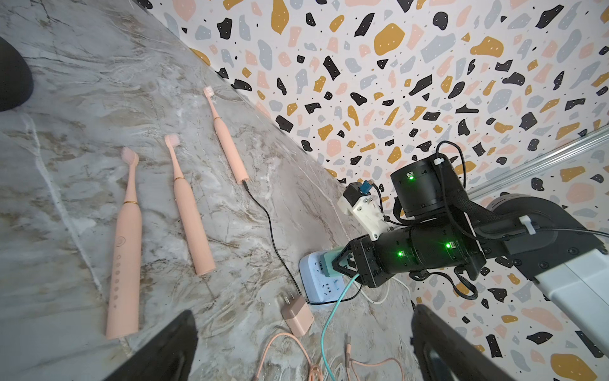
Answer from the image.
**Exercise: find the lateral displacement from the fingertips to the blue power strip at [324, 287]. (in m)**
0.045 metres to the right.

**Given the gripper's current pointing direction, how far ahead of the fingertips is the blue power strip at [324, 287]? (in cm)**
Approximately 23.0 centimetres.

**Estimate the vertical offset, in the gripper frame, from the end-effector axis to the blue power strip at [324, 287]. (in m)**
0.240 metres down.

